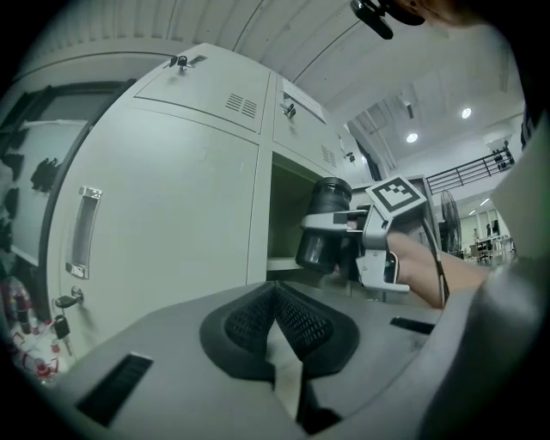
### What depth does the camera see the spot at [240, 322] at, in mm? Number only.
64

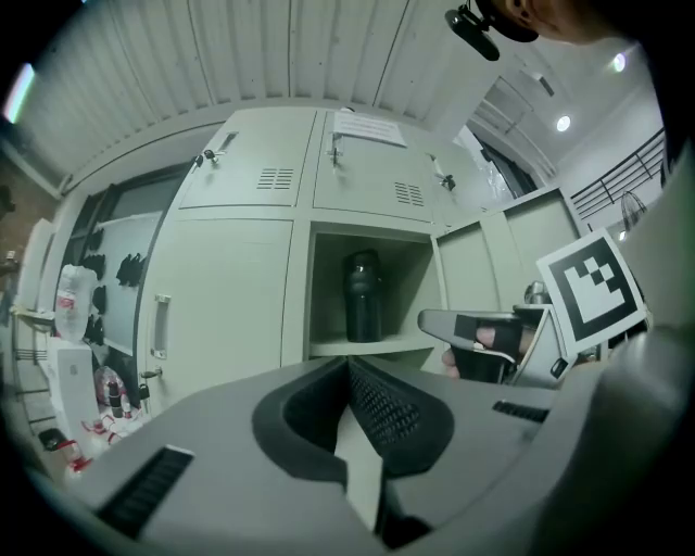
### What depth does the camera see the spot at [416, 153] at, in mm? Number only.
410

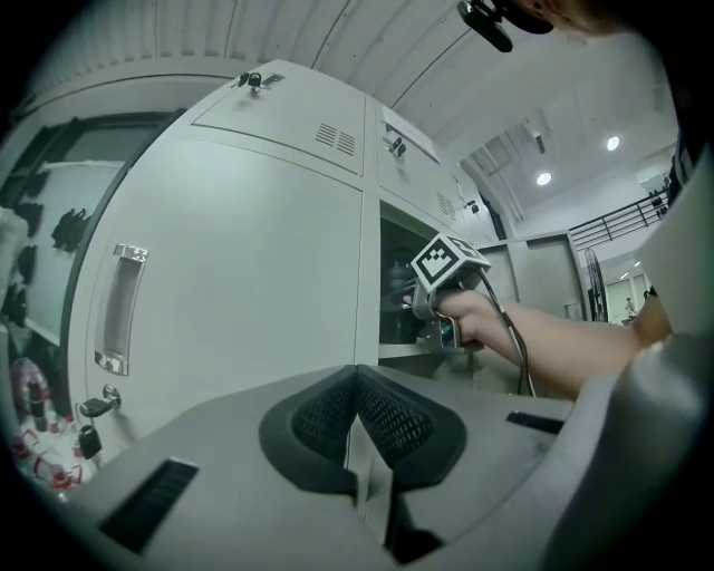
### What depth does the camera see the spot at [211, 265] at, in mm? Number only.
120

